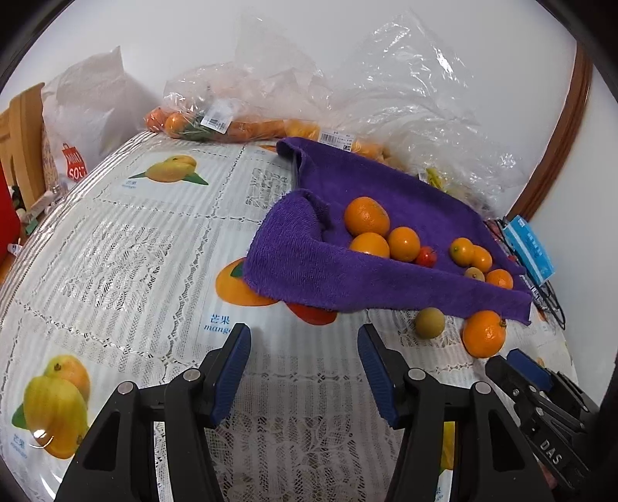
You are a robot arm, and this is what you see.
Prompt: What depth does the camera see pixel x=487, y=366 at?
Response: approx. 12.9 centimeters

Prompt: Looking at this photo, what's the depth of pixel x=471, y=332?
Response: approx. 15.8 centimeters

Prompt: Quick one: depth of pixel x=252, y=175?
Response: approx. 23.9 centimeters

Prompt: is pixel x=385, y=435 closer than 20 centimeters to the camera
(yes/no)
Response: yes

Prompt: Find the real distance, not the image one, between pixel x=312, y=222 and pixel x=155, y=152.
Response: approx. 23.2 centimeters

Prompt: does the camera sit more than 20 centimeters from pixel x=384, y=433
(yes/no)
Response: no

